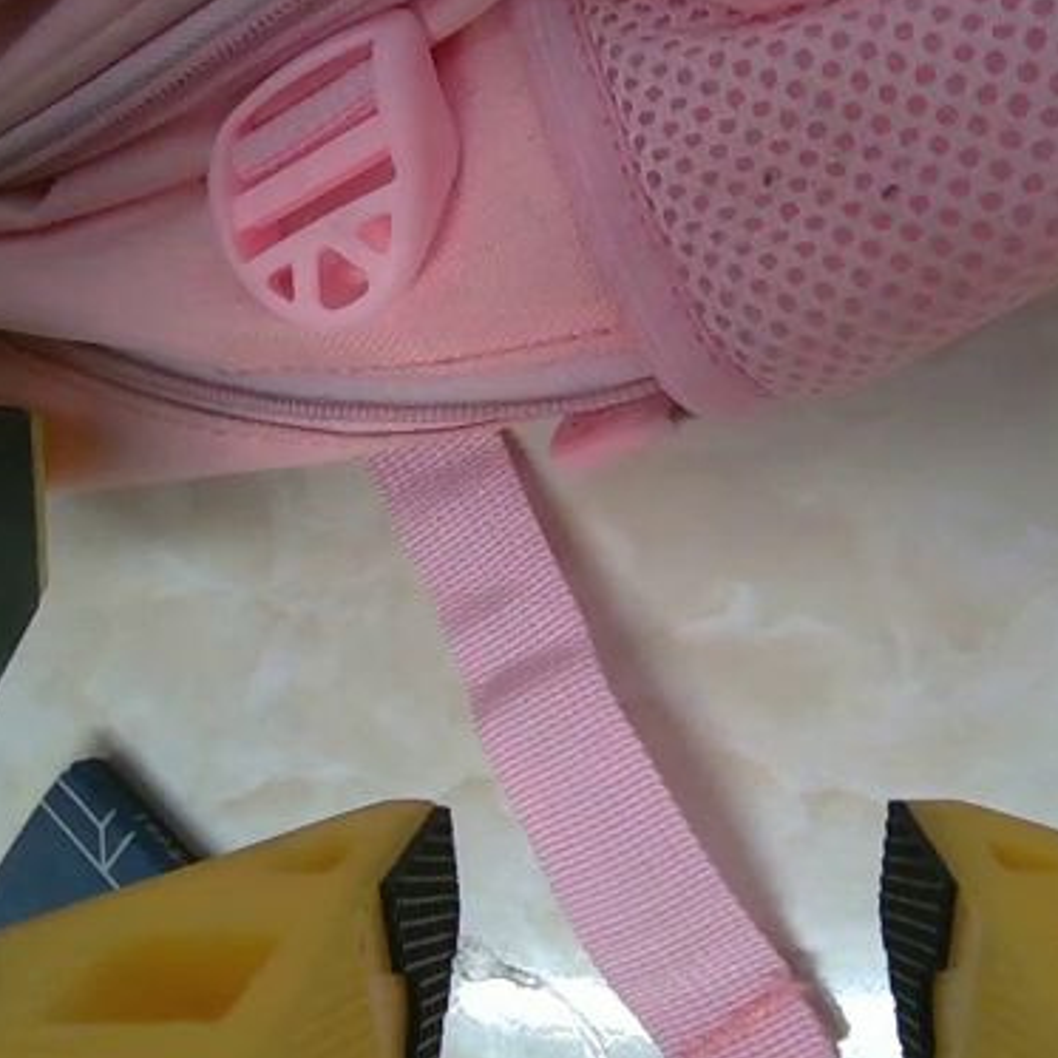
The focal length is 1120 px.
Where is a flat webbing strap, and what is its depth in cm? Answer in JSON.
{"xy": [554, 710], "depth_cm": 17.6}
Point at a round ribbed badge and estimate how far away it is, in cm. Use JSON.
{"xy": [330, 174], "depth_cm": 13.4}
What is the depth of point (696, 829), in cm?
17.1
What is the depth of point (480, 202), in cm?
13.4
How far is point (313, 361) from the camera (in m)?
0.149
